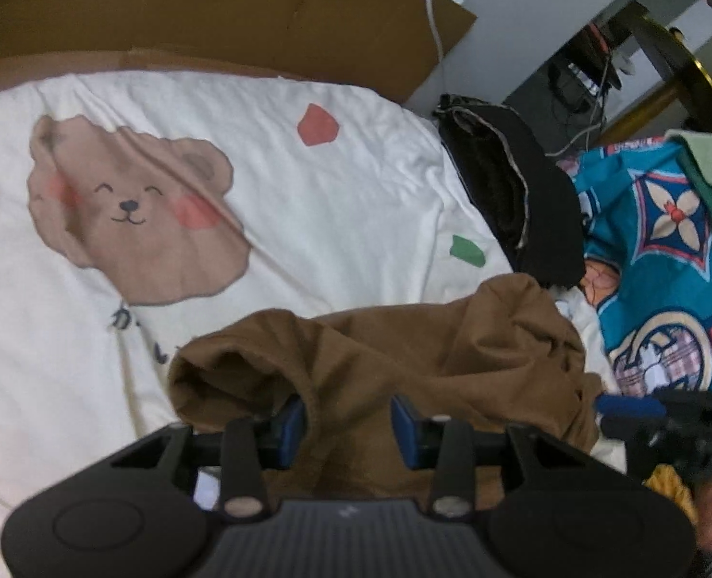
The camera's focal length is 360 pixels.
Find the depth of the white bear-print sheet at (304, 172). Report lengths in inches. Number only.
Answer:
13.9
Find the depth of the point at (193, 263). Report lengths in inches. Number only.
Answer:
9.4
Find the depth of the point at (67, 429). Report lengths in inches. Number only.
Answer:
5.6
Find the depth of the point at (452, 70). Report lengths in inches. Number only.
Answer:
21.3
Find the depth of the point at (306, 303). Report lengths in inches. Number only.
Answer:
10.6
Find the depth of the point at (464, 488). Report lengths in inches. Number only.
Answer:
2.4
